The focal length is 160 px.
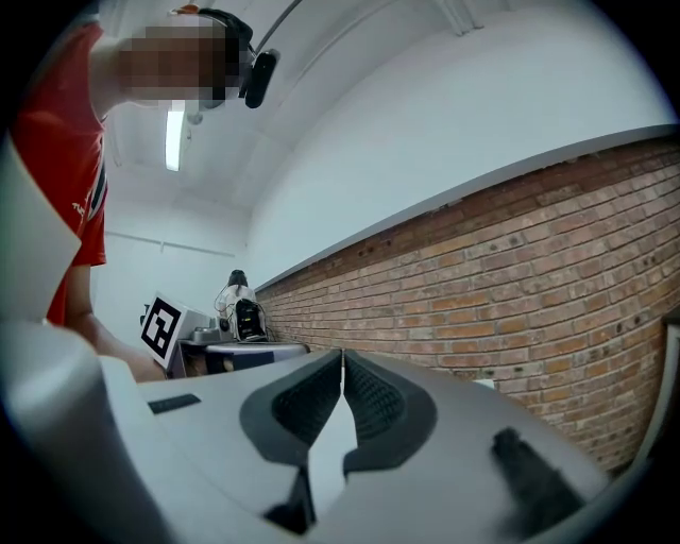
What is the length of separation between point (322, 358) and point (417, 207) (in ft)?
2.380

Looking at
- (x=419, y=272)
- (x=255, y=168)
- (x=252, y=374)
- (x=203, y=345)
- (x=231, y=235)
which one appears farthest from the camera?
(x=231, y=235)

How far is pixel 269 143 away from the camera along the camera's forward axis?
179.8 centimetres

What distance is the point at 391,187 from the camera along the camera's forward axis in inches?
28.03

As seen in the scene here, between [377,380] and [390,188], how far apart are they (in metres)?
0.824

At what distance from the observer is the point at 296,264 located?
1280 millimetres

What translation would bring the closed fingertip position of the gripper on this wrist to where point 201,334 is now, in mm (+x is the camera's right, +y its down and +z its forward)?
(-144, 13, 28)

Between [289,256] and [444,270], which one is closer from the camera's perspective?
[444,270]

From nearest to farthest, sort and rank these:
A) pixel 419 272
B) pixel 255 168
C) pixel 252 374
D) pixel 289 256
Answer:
pixel 252 374 → pixel 419 272 → pixel 289 256 → pixel 255 168

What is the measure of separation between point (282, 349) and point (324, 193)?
1.185 meters

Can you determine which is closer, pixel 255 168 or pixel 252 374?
pixel 252 374

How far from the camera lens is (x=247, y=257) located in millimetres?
2790

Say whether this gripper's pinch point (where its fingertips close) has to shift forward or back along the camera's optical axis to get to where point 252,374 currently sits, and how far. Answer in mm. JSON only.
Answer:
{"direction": "back", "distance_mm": 43}

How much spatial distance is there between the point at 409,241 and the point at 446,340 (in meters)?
0.487

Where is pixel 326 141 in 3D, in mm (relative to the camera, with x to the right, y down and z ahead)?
(-140, -1223, 1260)

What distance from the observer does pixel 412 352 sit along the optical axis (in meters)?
0.671

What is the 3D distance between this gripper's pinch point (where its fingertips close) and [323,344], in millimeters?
1133

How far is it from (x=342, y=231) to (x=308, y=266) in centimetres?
60.1

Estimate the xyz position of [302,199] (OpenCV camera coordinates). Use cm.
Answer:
(-36.3, -67.8, 138.9)

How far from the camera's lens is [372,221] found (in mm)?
773

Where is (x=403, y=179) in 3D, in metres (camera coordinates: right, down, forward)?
(0.289, -0.440, 0.668)

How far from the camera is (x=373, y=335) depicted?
84.1 centimetres

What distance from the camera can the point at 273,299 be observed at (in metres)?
1.934

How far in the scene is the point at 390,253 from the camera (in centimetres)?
83.6

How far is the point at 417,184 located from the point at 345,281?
27.17 inches

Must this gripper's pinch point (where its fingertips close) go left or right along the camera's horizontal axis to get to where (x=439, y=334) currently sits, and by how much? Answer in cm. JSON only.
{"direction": "right", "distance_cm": 42.3}

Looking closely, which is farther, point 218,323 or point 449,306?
point 449,306
